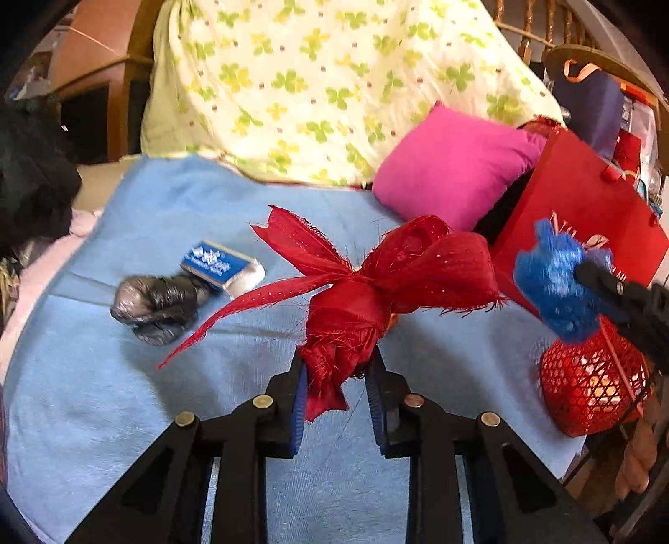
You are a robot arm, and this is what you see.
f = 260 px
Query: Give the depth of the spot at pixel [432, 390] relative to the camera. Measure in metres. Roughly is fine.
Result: 0.23 m.
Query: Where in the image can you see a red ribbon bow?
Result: [376, 285]
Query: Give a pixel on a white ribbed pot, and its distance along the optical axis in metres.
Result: I'd need a view that shows the white ribbed pot, and this one doesn't.
